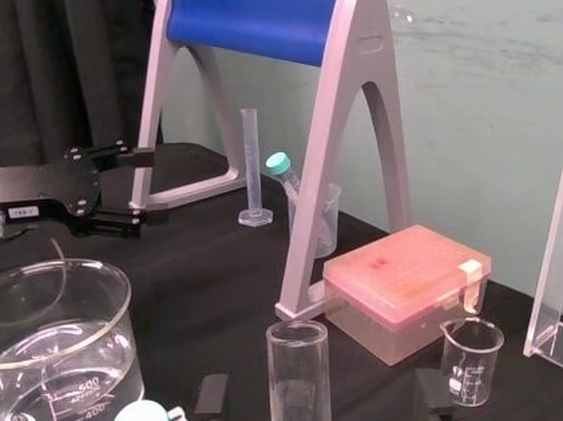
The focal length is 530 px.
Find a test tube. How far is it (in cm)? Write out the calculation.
Location: (254, 217)
Edge pixels: (255, 108), (255, 226)
Size in the image = 226 - 108 = 118 px
Real size: about 13.6 cm
Depth = focal length * real size / size in the image = 530 * 13.6 / 118 = 61.1 cm
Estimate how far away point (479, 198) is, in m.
0.80
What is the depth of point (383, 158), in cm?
47.3
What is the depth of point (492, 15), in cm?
69.8
